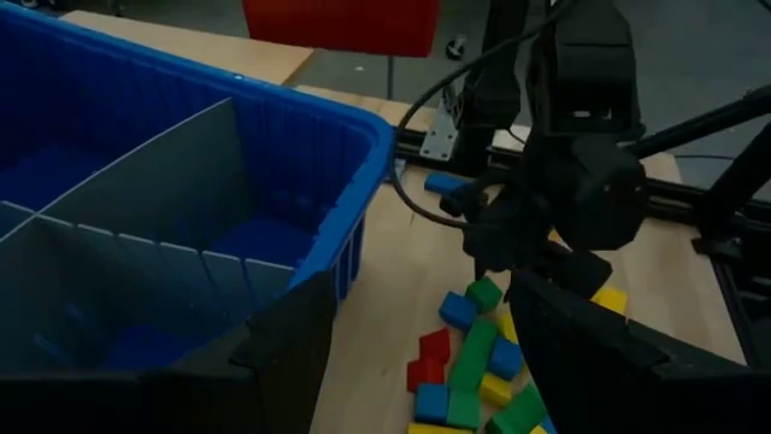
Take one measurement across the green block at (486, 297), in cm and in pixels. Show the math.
Actual size ~ 4.0 cm
Edge pixels: (472, 283), (496, 307)
Size in pixels = sqrt((496 - 472)**2 + (307 - 283)**2) = 34 px
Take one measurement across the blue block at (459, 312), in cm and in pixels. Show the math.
Actual size ~ 4.0 cm
Edge pixels: (442, 303), (473, 319)
Size in pixels = sqrt((473 - 442)**2 + (319 - 303)**2) = 35 px
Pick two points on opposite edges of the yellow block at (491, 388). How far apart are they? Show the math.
Actual size ~ 3.1 cm
Edge pixels: (481, 384), (510, 398)
Size in pixels = sqrt((510 - 481)**2 + (398 - 384)**2) = 32 px
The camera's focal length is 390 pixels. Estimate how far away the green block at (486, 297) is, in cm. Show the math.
Depth = focal length * actual size / size in pixels = 390 * 4.0 / 34 = 45.9 cm
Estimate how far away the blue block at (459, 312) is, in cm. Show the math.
Depth = focal length * actual size / size in pixels = 390 * 4.0 / 35 = 44.6 cm
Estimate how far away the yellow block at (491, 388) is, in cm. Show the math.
Depth = focal length * actual size / size in pixels = 390 * 3.1 / 32 = 37.8 cm
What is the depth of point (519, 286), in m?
0.101
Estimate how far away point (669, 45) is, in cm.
268.3
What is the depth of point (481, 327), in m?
0.442
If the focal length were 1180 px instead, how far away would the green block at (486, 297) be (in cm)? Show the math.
Depth = focal length * actual size / size in pixels = 1180 * 4.0 / 34 = 138.8 cm
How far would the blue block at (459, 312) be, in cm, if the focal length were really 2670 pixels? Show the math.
Depth = focal length * actual size / size in pixels = 2670 * 4.0 / 35 = 305.1 cm
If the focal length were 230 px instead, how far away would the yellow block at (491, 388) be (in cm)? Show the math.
Depth = focal length * actual size / size in pixels = 230 * 3.1 / 32 = 22.3 cm
